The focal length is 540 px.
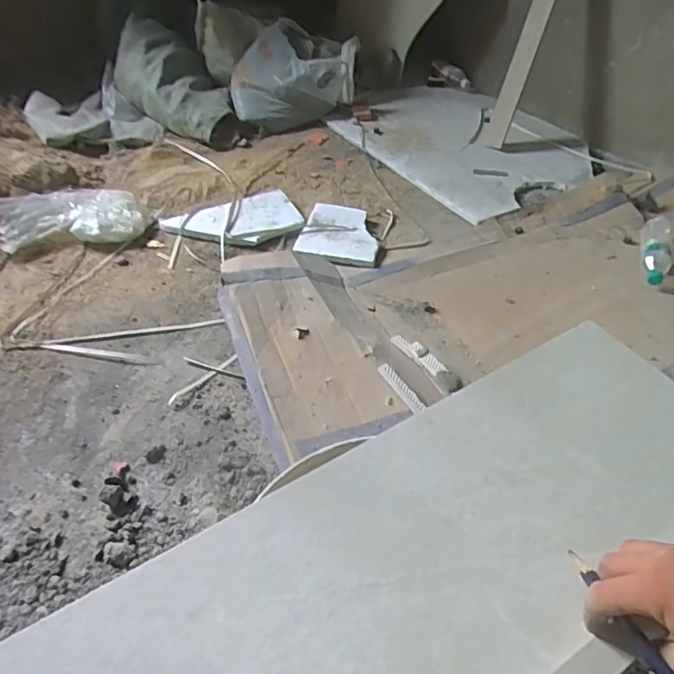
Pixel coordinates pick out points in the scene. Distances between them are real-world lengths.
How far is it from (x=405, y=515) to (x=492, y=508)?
7.6 centimetres

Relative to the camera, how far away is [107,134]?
5.065 ft

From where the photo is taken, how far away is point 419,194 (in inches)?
57.67

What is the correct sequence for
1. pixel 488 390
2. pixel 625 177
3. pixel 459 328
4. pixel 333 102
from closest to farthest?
pixel 488 390 < pixel 459 328 < pixel 625 177 < pixel 333 102

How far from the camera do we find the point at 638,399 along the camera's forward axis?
0.54 meters

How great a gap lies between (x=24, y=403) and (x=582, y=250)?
4.200 feet

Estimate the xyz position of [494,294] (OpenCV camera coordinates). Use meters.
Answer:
(0.358, -0.096, 1.213)

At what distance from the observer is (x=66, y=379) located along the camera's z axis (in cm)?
102.6

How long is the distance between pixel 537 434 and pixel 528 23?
1.39 m

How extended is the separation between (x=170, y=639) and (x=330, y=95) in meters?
1.69

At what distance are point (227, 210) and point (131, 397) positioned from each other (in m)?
0.57

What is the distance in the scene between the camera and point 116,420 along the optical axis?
3.201ft

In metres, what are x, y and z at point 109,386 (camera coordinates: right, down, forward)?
(-0.430, 0.093, 1.013)

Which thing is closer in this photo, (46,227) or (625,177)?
(46,227)

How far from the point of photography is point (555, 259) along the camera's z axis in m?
1.31

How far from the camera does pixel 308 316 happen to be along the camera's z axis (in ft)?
3.49

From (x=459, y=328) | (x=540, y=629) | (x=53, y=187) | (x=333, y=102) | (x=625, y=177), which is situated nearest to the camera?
(x=540, y=629)

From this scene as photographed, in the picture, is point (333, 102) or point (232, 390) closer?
point (232, 390)

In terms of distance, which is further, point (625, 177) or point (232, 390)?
point (625, 177)

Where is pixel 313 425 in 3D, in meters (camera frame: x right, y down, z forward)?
(-0.039, 0.148, 0.894)

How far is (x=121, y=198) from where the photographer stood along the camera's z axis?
1.34 meters

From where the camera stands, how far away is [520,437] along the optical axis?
0.52 m

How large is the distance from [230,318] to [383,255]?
0.44 m
